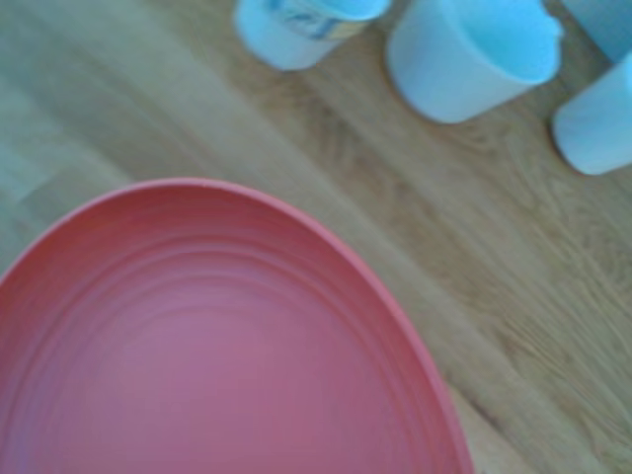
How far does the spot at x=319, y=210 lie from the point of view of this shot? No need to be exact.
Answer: 393 millimetres
